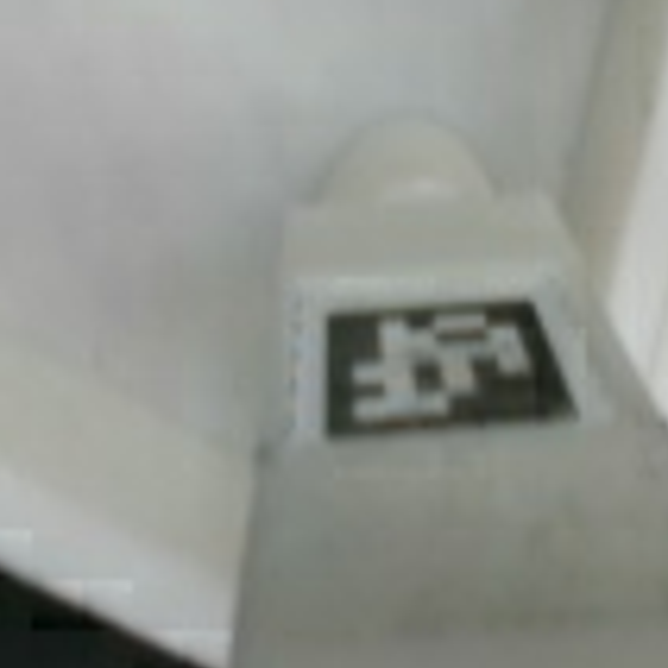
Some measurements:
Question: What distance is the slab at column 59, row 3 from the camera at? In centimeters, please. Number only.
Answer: 13.8

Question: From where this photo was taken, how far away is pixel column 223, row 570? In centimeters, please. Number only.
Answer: 12.7

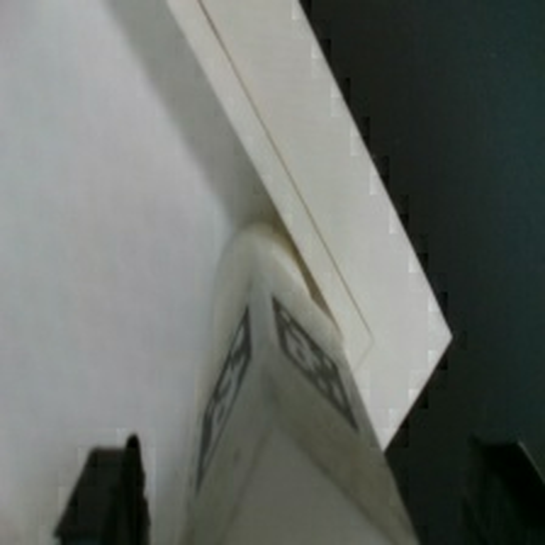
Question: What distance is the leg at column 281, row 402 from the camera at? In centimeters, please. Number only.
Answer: 5.8

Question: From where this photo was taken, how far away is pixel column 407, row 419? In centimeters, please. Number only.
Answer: 16.8

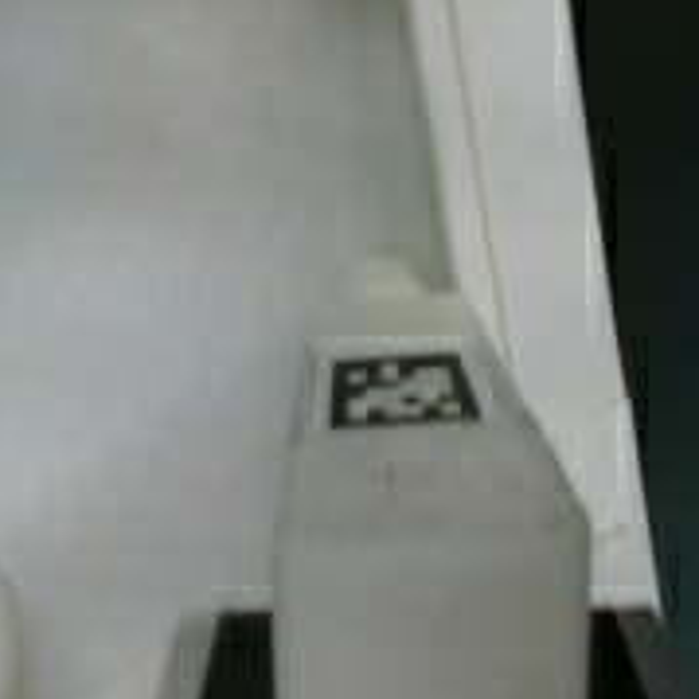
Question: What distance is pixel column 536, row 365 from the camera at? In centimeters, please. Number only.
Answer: 12.4

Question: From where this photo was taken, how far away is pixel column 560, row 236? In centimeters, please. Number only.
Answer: 12.1

